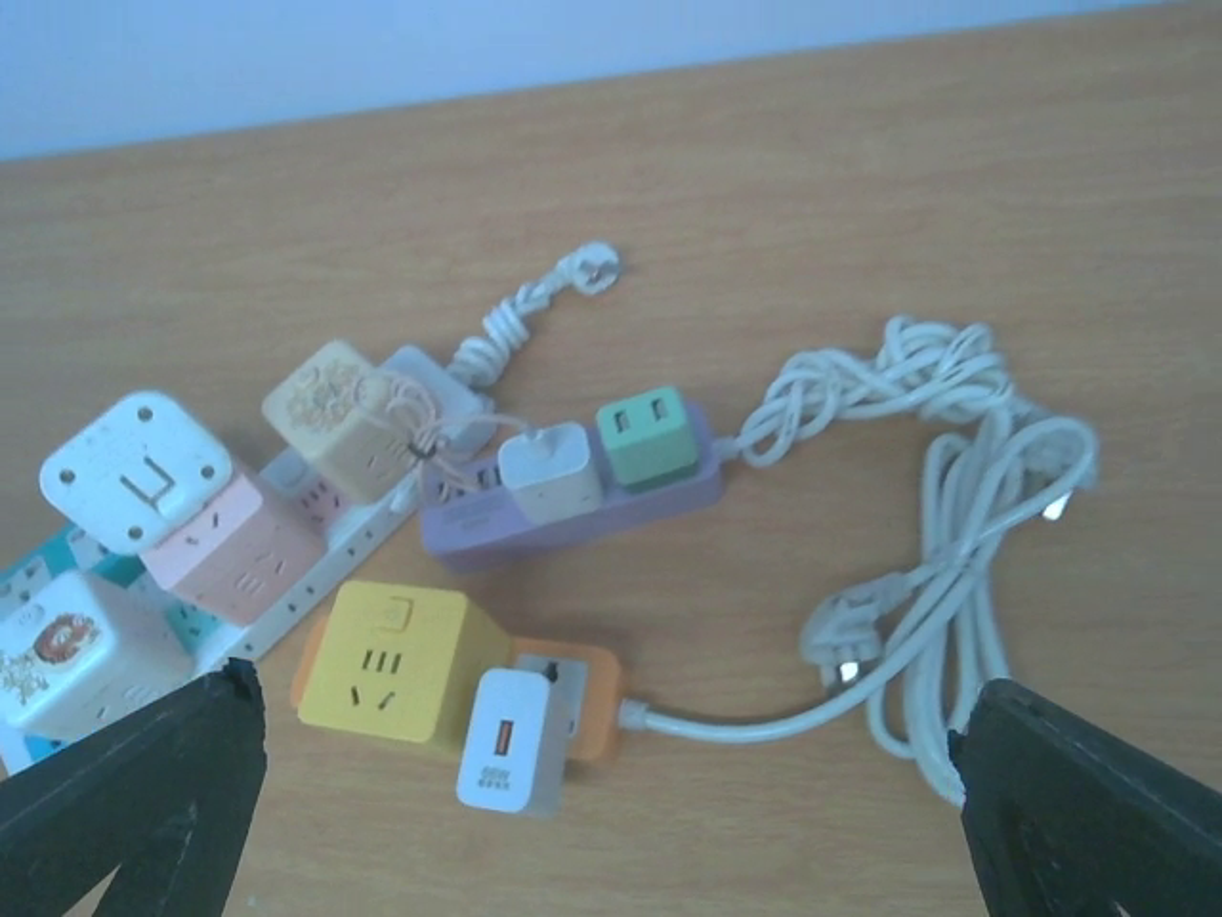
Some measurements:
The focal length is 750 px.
- What is the direct line distance between the white adapter near x=548, y=472 and the yellow cube plug near x=401, y=663, in millimeters?
= 104
- How wide is the white adapter near x=548, y=472 where the fingers would close on it, in millimeters?
= 43
- Can you tell whether the yellow cube plug near x=401, y=663 is broader than 30 millimeters?
= yes
